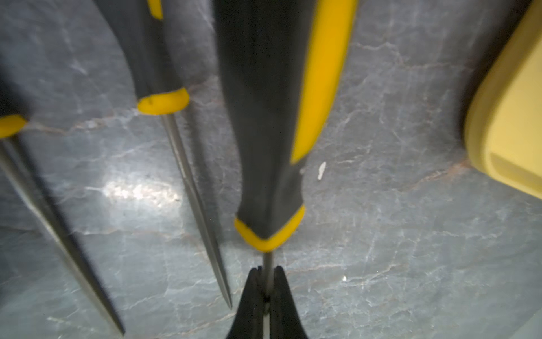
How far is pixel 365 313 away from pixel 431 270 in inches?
2.32

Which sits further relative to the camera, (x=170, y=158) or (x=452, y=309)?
(x=452, y=309)

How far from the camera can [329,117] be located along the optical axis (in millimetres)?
82

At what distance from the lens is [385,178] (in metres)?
0.101

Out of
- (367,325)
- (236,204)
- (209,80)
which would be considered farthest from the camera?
(367,325)

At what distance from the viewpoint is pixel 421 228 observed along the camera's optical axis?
4.85 inches

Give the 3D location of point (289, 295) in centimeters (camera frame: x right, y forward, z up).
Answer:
(0.9, 7.4, -4.6)

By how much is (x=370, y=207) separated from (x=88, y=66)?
13.6cm

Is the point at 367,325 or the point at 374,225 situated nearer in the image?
the point at 374,225

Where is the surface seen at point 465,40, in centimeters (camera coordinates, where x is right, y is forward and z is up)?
(8.4, 8.0, 5.0)

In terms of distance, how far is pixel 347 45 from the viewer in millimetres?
72

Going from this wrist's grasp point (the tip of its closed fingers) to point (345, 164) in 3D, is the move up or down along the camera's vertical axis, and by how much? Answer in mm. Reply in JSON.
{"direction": "up", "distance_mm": 52}

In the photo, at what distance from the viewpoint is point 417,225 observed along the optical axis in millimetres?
121

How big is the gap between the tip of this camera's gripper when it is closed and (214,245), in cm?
3.0

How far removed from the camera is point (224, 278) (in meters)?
0.108

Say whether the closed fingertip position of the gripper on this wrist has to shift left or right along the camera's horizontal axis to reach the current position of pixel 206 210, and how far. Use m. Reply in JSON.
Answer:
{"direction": "left", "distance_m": 0.028}

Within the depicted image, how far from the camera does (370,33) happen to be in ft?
0.237

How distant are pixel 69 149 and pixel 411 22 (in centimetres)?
13.6

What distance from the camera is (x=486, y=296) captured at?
180 mm

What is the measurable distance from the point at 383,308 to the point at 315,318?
0.198ft

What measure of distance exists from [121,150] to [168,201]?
0.026m

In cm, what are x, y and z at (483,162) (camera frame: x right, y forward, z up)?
(10.2, 8.8, 0.3)

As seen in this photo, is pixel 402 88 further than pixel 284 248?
No

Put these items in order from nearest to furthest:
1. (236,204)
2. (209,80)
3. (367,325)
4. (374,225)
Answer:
1. (209,80)
2. (236,204)
3. (374,225)
4. (367,325)

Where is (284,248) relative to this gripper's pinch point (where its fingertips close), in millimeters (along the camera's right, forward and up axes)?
(10, 13, 8)

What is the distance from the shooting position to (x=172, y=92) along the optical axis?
56mm

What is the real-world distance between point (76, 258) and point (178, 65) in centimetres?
9.1
